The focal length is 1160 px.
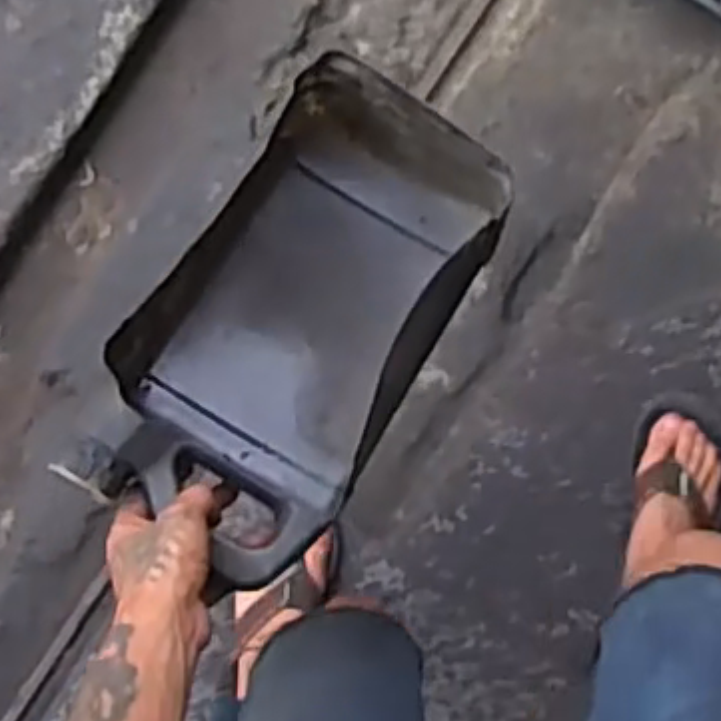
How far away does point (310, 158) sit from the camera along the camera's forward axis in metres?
0.827

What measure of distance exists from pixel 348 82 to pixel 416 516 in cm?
55.8

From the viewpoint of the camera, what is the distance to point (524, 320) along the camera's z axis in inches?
47.57

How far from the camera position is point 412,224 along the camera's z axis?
2.747 ft

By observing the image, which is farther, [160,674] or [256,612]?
[256,612]

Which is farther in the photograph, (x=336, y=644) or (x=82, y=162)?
(x=82, y=162)

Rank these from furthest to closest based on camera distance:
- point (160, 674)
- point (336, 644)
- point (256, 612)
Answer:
point (256, 612) → point (336, 644) → point (160, 674)

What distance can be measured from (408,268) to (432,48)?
454 mm

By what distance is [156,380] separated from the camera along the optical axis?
0.770 meters

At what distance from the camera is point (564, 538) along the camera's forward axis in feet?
4.003

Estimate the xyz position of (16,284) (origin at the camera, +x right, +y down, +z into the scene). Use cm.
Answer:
(-37.0, -8.0, 126.8)

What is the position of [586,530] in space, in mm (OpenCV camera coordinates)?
(242, 182, 1224)

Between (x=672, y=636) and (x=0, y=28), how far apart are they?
3.054 feet

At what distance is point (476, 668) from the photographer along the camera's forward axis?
1.216m

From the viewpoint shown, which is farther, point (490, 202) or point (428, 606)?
point (428, 606)

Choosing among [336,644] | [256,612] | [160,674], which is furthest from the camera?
[256,612]

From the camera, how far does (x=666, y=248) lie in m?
1.197

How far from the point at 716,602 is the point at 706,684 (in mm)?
60

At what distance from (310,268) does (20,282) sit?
0.558 meters

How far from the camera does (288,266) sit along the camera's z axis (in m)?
0.814

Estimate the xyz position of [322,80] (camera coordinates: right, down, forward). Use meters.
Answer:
(-0.025, -0.186, 0.785)

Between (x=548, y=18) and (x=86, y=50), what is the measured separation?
47.7cm

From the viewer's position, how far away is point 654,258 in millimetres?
1197
